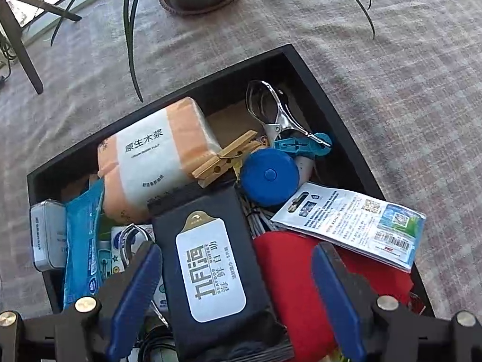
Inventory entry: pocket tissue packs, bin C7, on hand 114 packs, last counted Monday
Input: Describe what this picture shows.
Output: A two-fingered gripper is over a black tray full of small household items, including a tissue pack, a black labelled pouch, a wooden clothespin and something red, on a checked cloth.
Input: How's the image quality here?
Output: Daylit and clear enough to make out the items, though a bit soft.
Input: Ignore everything else; how wide is the orange-white tissue pack @ (155, 148) (centimeters)?
Output: 10.1 centimeters
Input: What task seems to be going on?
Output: Possibly picking items from a cluttered tray
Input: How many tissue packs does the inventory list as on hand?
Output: 114 packs
Input: How far away from the viewer does the black labelled pouch @ (216, 272) sit (centimeters)?
Output: 17.8 centimeters
